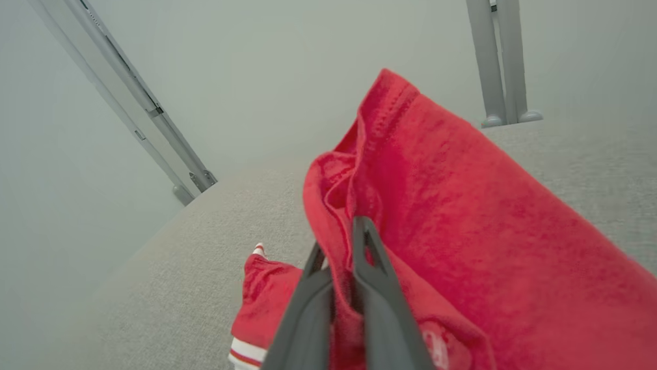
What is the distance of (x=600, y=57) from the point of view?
20.42 inches

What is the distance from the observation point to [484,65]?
2.021 feet

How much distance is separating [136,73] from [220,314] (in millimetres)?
1074

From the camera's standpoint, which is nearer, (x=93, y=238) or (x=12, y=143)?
(x=12, y=143)

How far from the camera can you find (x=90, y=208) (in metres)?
0.932

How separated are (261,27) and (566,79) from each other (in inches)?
25.66

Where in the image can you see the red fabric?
(472, 262)

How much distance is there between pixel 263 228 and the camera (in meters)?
0.394

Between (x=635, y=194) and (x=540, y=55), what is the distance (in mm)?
442

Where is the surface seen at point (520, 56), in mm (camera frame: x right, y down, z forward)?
(347, -231, 575)

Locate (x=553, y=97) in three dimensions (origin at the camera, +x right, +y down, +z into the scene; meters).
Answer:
(0.418, -0.163, 0.586)

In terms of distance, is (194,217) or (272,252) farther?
(194,217)

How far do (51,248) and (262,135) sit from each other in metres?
0.646

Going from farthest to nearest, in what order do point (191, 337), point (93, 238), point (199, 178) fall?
point (199, 178) > point (93, 238) > point (191, 337)

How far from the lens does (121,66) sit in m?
1.055

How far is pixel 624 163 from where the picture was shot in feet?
0.803

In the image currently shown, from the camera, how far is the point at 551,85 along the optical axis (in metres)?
0.576

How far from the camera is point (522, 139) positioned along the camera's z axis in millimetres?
335
